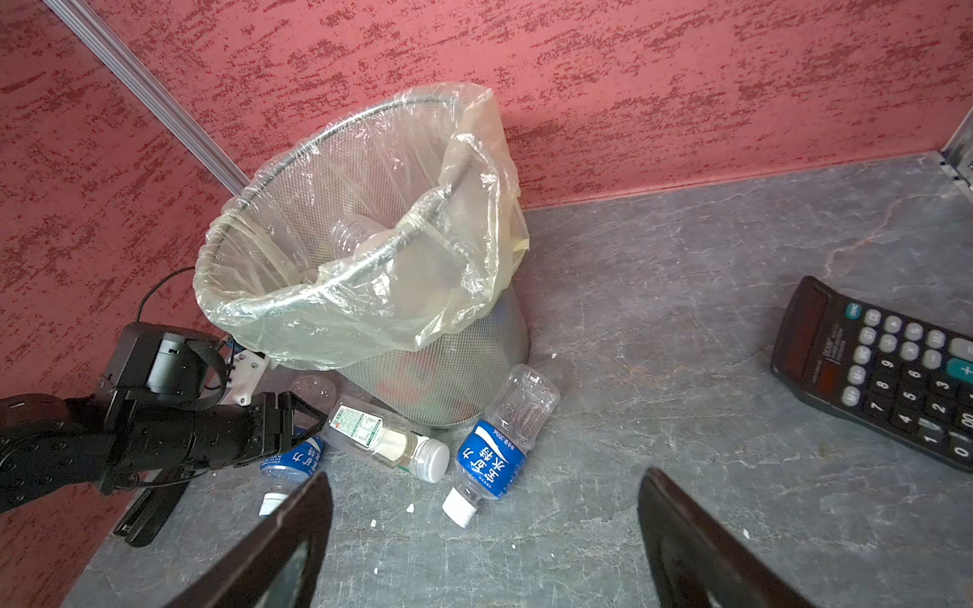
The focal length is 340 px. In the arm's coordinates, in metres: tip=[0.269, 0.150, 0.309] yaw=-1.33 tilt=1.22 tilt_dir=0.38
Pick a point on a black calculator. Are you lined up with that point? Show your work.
Black calculator: at (869, 364)
Where the gripper would land, going straight down: (600, 579)
Offset right in the image ≈ 0.273 m
Offset up in the image ≈ 0.133 m
Image right, in the arm's axes = (cos(yaw), sin(yaw)) = (cos(-1.33), sin(-1.33)) = (0.238, -0.971)
Image up, in the arm's axes = (-sin(yaw), cos(yaw)) = (0.971, 0.238)
Move = offset right × image right + offset up × image up = 0.273 × (0.238, -0.971) + 0.133 × (0.971, 0.238) = (0.194, -0.233) m
New position = tip + move = (0.269, 0.150) + (0.194, -0.233) = (0.463, -0.083) m
Distance to move = √(0.194² + (-0.233)²) = 0.303 m
Lined up (within 0.02 m)? 0.303 ≥ 0.02, so no
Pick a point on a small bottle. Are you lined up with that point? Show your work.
Small bottle: at (491, 454)
Where the gripper would land, going straight down: (600, 579)
Offset right in the image ≈ -0.076 m
Offset up in the image ≈ 0.090 m
Image right, in the arm's axes = (cos(yaw), sin(yaw)) = (cos(-1.33), sin(-1.33)) = (0.238, -0.971)
Image up, in the arm's axes = (-sin(yaw), cos(yaw)) = (0.971, 0.238)
Move = offset right × image right + offset up × image up = -0.076 × (0.238, -0.971) + 0.090 × (0.971, 0.238) = (0.069, 0.095) m
New position = tip + move = (0.269, 0.150) + (0.069, 0.095) = (0.338, 0.245) m
Distance to move = √(0.069² + 0.095²) = 0.117 m
Lined up (within 0.02 m)? 0.117 ≥ 0.02, so no
